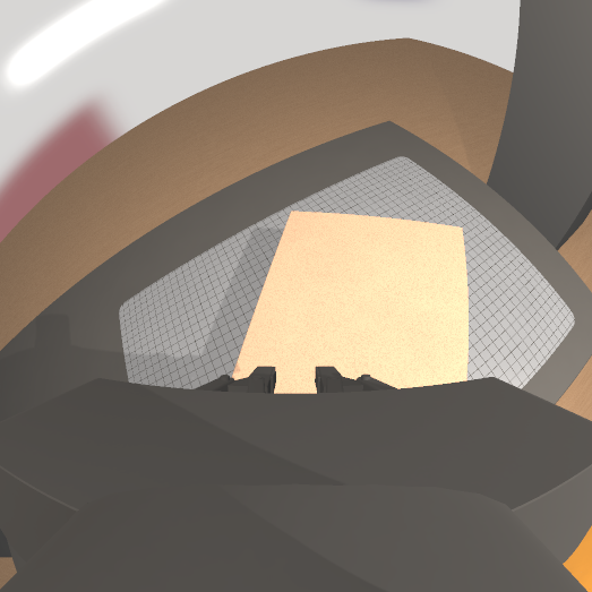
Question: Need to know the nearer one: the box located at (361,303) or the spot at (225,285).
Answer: the box located at (361,303)

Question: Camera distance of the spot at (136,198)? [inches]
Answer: 77.7 inches

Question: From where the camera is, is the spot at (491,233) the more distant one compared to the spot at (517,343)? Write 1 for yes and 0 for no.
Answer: 1

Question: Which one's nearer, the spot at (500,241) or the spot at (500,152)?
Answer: the spot at (500,241)

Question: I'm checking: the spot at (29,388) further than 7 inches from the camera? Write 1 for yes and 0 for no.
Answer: 1

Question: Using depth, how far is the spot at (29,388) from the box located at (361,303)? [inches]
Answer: 27.0 inches

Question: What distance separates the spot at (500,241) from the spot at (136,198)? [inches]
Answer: 95.2 inches

